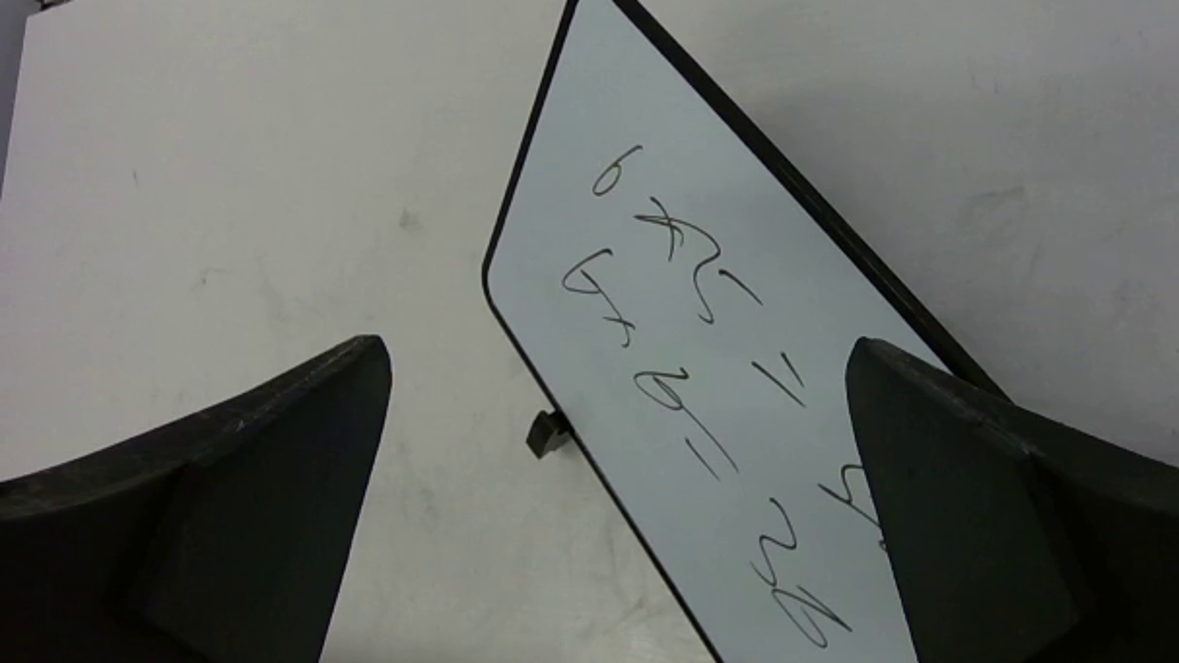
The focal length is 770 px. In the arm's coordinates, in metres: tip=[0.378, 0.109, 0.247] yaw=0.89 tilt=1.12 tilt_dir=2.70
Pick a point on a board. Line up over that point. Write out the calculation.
Board: pixel (684, 296)
Where the gripper would land: (775, 368)
Gap right in the image ~ -0.038 m
Gap up in the image ~ 0.029 m
Image right, in the arm's axes = (cos(yaw), sin(yaw)) = (cos(0.89), sin(0.89)) = (0.629, 0.777)
Image up, in the arm's axes = (-sin(yaw), cos(yaw)) = (-0.777, 0.629)
Move = gap right * image right + gap up * image up = -0.038 * (0.629, 0.777) + 0.029 * (-0.777, 0.629) = (-0.046, -0.011) m
Goal = tip + move = (0.378, 0.109) + (-0.046, -0.011) = (0.332, 0.098) m
Distance to move = sqrt((-0.046)**2 + (-0.011)**2) = 0.047 m
Lined up before moving (within 0.02 m)? 0.047 >= 0.02, so no
